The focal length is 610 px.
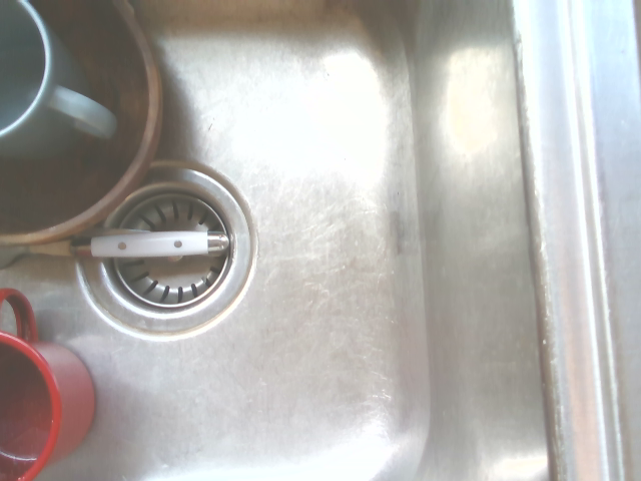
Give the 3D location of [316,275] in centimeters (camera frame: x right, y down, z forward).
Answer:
(-0.3, 2.6, 38.7)

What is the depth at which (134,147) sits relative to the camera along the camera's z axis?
1.270 feet

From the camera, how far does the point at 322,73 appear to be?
0.396m

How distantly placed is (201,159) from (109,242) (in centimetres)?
7.7

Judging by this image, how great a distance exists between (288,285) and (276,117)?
0.357ft

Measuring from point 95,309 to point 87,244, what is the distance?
0.041 m

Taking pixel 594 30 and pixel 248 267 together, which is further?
pixel 248 267

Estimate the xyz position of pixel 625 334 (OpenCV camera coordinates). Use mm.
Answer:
(98, 32, 198)

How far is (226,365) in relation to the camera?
38.2cm

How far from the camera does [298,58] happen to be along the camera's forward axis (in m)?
0.397

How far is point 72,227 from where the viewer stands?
0.355m

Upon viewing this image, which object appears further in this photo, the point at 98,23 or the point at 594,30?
the point at 98,23

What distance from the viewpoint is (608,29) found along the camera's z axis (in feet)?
0.672

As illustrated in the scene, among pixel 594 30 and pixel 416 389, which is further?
pixel 416 389

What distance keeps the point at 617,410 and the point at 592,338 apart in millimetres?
24

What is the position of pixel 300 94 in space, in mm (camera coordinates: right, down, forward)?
(-14, -91, 396)

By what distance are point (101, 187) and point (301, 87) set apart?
14.4 centimetres

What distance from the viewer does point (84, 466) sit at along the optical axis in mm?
377

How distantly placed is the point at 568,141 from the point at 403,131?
189 millimetres

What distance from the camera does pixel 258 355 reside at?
1.256ft

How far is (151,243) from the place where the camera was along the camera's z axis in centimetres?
37.6
